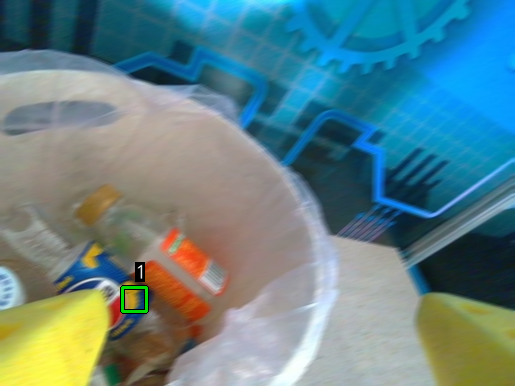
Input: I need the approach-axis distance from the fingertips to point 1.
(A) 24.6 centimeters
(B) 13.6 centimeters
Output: (B)
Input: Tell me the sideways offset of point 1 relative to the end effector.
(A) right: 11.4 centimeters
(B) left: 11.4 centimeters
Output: (B)
